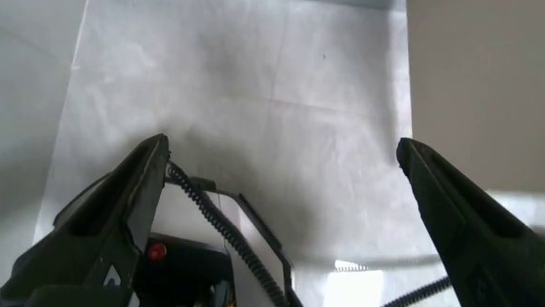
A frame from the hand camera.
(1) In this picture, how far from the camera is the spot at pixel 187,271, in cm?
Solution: ~49.5 cm
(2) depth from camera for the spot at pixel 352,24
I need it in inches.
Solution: ~29.3 in
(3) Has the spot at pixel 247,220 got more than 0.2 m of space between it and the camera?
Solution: yes
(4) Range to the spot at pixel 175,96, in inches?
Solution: ~30.3 in
